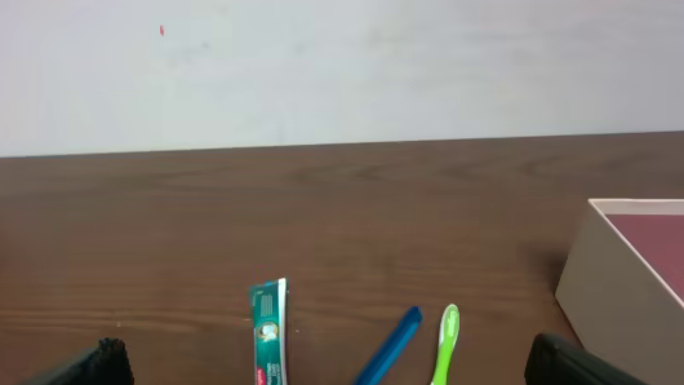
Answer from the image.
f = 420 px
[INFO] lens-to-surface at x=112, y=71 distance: 55 centimetres
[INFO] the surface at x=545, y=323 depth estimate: 32 centimetres
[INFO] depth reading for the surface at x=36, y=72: 54 centimetres
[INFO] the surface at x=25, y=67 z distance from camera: 54 centimetres
